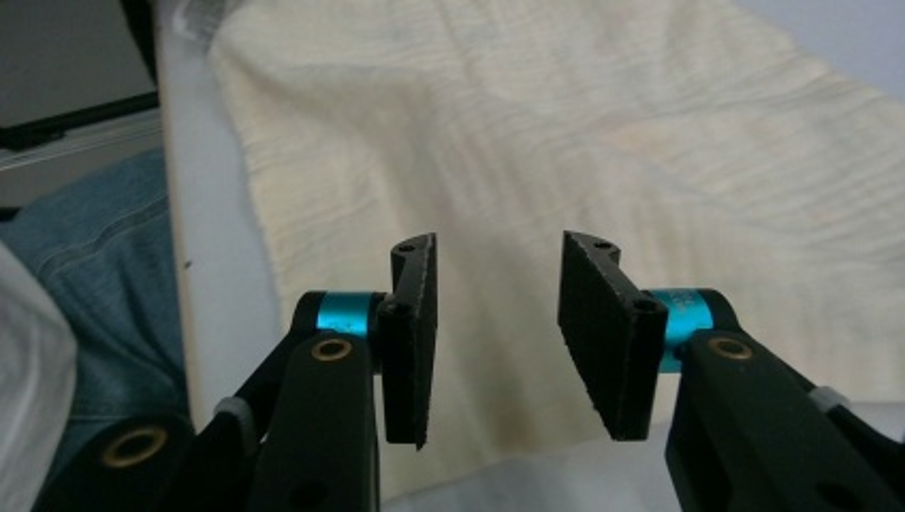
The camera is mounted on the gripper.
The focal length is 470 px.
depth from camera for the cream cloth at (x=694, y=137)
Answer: 7.9 inches
